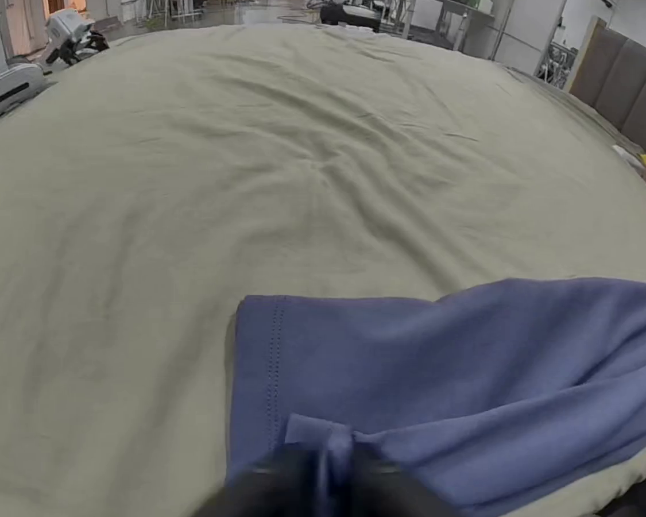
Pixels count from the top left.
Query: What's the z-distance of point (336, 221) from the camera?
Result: The camera is 217 millimeters from point (336, 221).
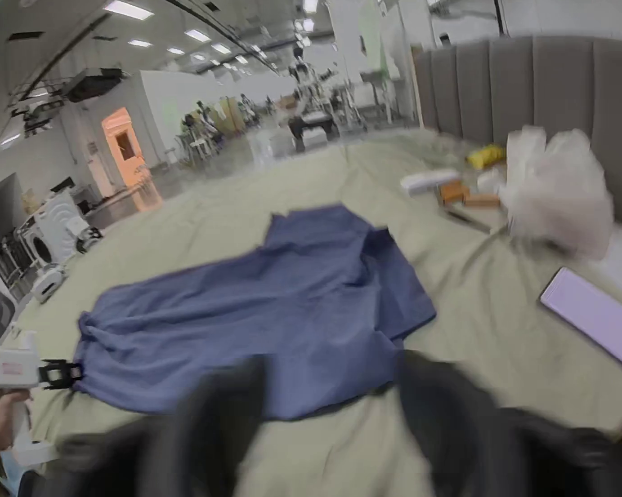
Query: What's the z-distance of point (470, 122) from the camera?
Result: The camera is 622 millimeters from point (470, 122).
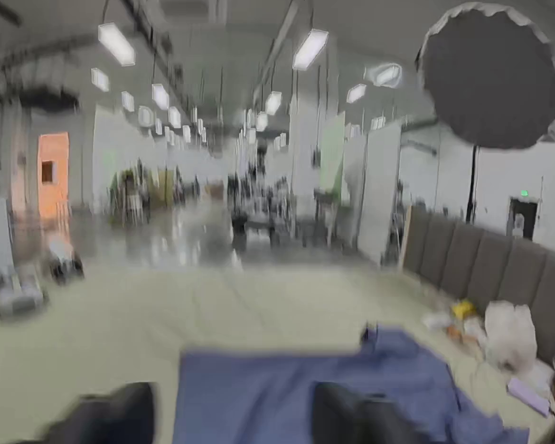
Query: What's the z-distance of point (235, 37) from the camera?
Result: The camera is 6003 millimeters from point (235, 37).
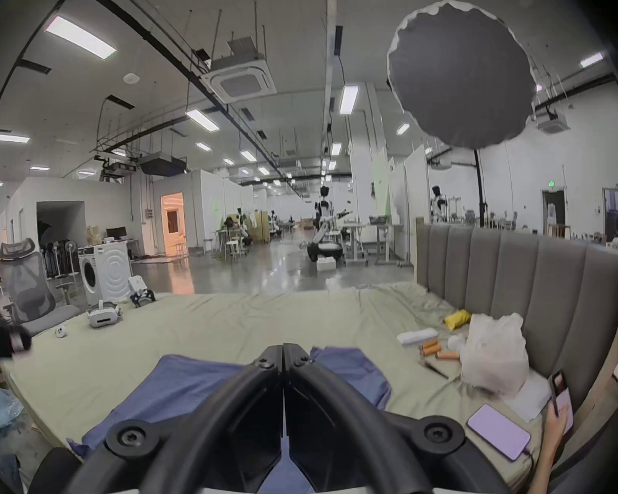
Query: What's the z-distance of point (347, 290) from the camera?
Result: The camera is 1196 millimeters from point (347, 290).
